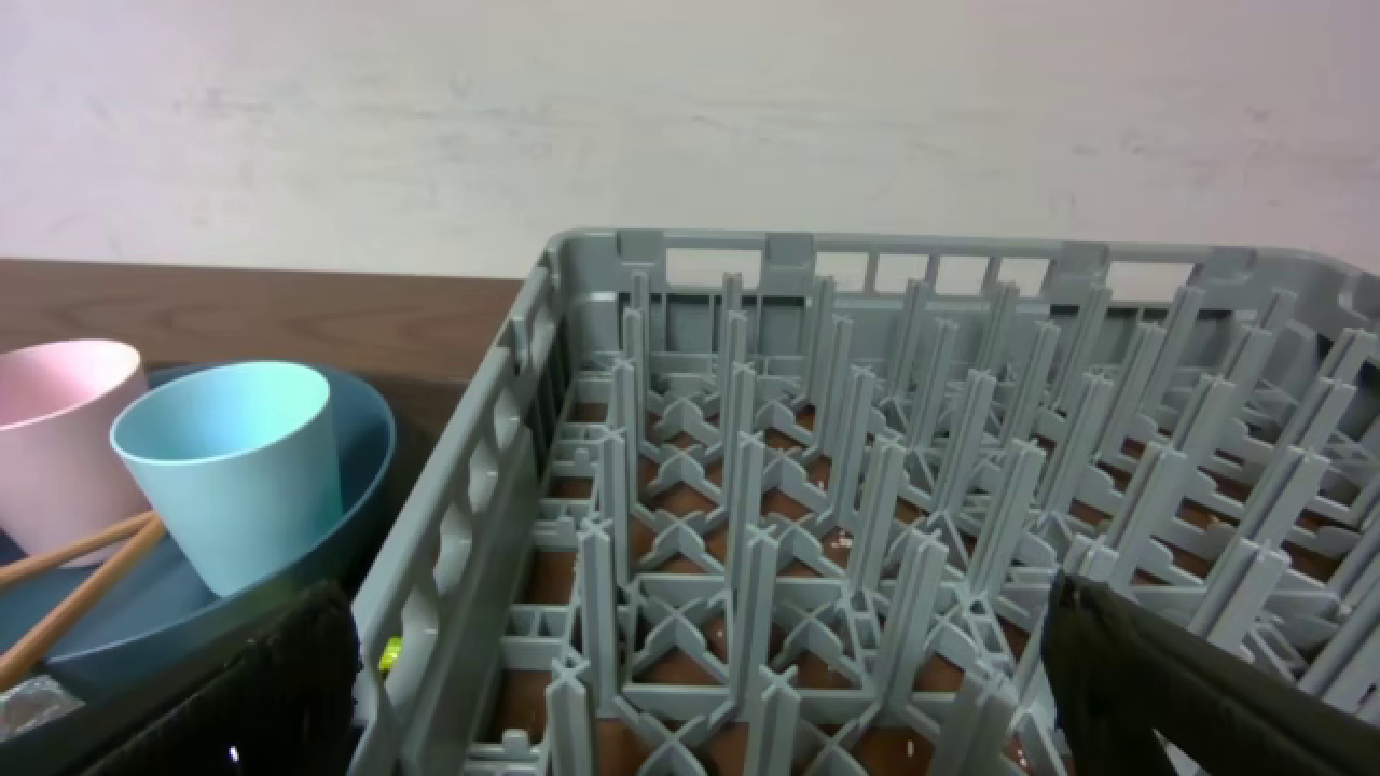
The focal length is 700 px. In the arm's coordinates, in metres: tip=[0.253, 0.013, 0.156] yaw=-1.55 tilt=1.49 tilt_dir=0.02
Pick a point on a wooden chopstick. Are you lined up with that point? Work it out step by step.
Wooden chopstick: at (54, 624)
Where the gripper would land if lowered vertically: below the picture
Gap right in the picture ≈ -0.217 m
Gap up in the picture ≈ 0.102 m
Picture right, in the arm's axes = (cos(yaw), sin(yaw)) = (cos(-1.55), sin(-1.55)) = (0.021, -1.000)
Picture up, in the arm's axes = (-sin(yaw), cos(yaw)) = (1.000, 0.021)
Move = gap right × picture right + gap up × picture up = -0.217 × (0.021, -1.000) + 0.102 × (1.000, 0.021) = (0.097, 0.219) m
Goal = tip + move = (0.253, 0.013) + (0.097, 0.219) = (0.350, 0.232) m
Length of the move = √(0.097² + 0.219²) = 0.240 m
Lined up (within 0.02 m)? 0.240 ≥ 0.02, so no
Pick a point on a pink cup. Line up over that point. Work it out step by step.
Pink cup: at (70, 380)
Where the gripper would land if lowered vertically: below the picture
Gap right in the picture ≈ -0.275 m
Gap up in the picture ≈ 0.204 m
Picture right, in the arm's axes = (cos(yaw), sin(yaw)) = (cos(-1.55), sin(-1.55)) = (0.021, -1.000)
Picture up, in the arm's axes = (-sin(yaw), cos(yaw)) = (1.000, 0.021)
Move = gap right × picture right + gap up × picture up = -0.275 × (0.021, -1.000) + 0.204 × (1.000, 0.021) = (0.198, 0.279) m
Goal = tip + move = (0.253, 0.013) + (0.198, 0.279) = (0.451, 0.292) m
Length of the move = √(0.198² + 0.279²) = 0.342 m
Lined up already (within 0.02 m)? 0.342 ≥ 0.02, so no
